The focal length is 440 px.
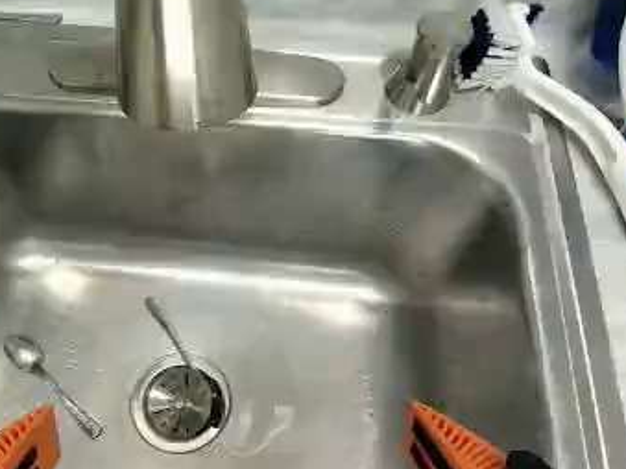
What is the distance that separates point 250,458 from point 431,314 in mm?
246

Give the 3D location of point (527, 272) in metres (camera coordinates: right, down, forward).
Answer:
(0.155, 0.031, 0.362)

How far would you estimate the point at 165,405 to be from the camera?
1.485 feet

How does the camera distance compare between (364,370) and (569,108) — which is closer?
(569,108)

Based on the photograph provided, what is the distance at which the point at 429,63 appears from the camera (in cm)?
39.7

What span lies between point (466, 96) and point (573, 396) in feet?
0.84

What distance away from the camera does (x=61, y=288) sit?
0.49 m

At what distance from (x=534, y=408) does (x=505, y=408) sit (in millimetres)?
26

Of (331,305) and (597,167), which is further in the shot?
(331,305)

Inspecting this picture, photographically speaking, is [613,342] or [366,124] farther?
[366,124]

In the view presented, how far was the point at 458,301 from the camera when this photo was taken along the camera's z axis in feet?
1.44

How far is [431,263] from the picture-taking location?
1.573 ft

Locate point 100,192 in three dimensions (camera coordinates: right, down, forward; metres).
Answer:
(-0.223, -0.046, 0.445)

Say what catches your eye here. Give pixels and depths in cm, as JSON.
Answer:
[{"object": "faucet", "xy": [185, 10], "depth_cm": 15.3}, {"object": "drain", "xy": [181, 407], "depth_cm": 45.5}]

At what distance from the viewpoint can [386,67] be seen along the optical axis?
442 millimetres

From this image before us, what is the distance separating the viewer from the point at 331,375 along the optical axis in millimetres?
502

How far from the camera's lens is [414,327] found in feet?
1.67

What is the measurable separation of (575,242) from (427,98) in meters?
0.16
